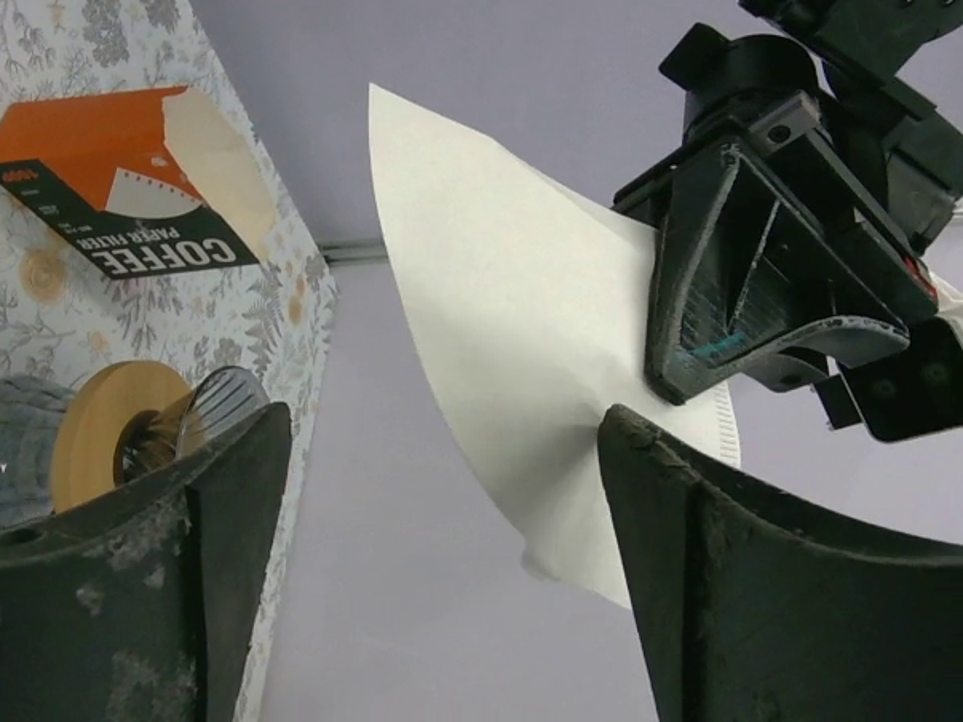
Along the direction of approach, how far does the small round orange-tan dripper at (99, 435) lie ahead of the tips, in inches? 3 inches
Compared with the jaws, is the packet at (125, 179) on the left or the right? left
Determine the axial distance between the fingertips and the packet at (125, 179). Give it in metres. 0.25 metres
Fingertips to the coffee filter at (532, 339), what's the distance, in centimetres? 3 centimetres
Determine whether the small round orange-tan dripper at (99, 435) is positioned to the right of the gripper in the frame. nope
